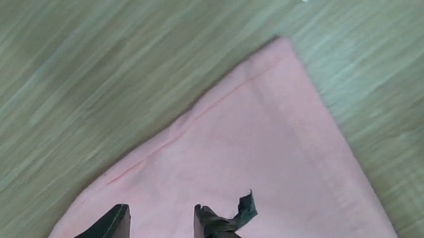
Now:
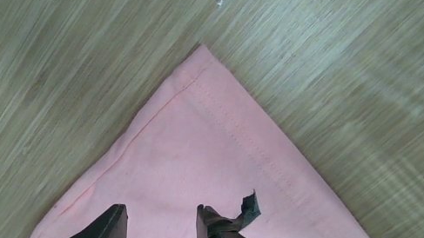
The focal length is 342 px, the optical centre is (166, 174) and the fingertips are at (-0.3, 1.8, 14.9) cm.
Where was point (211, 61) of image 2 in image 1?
[287, 53]
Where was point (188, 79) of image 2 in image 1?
[262, 67]
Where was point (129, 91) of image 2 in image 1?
[202, 70]
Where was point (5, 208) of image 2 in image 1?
[52, 171]
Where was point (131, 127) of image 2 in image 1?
[197, 105]
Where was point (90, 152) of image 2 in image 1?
[151, 124]
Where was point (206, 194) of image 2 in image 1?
[255, 184]
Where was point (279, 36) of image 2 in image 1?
[355, 39]
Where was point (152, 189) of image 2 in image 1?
[203, 172]
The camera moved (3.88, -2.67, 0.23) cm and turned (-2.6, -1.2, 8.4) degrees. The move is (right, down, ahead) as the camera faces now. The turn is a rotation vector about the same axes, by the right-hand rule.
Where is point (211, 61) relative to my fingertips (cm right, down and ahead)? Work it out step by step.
In image 1: (287, 53)
Lens distortion: small
Without the rotation = (287, 53) rotated by (2.6, 1.2, -8.4) degrees = (277, 17)
Disparity in x = 277 - 211 = 66 px
Pixels from centre = 277 - 166 = 111 px
Depth = (focal length · move right - pixels from centre · move ahead) / disparity = (342 · 3.88 - 111 · 0.23) / 66 = (1326.96 - 25.53) / 66 = 1301.43 / 66 = 19.7 cm
Right of the camera = (x - centre x) · depth / focal length = (211 - 166) · 19.7 / 342 = 2.6 cm
Down from the camera = (y - centre y) · depth / focal length = (61 - 174) · 19.7 / 342 = -6.5 cm
From the fingertips = (right, down, depth) - fingertips = (2.6, -6.5, 19.7) - (-0.3, 1.8, 14.9) = (2.9, -8.3, 4.8) cm
If I closed now, would that point be between the fingertips? no
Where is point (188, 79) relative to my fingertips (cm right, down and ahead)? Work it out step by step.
In image 1: (262, 67)
Lens distortion: small
Without the rotation = (262, 67) rotated by (2.6, 1.2, -8.4) degrees = (253, 35)
Disparity in x = 253 - 188 = 65 px
Pixels from centre = 253 - 166 = 87 px
Depth = (focal length · move right - pixels from centre · move ahead) / disparity = (342 · 3.88 - 87 · 0.23) / 65 = (1326.96 - 20.01) / 65 = 1306.95 / 65 = 20.1 cm
Right of the camera = (x - centre x) · depth / focal length = (188 - 166) · 20.1 / 342 = 1.3 cm
Down from the camera = (y - centre y) · depth / focal length = (79 - 174) · 20.1 / 342 = -5.6 cm
From the fingertips = (right, down, depth) - fingertips = (1.3, -5.6, 20.1) - (-0.3, 1.8, 14.9) = (1.6, -7.4, 5.2) cm
If I closed now, would that point be between the fingertips? no
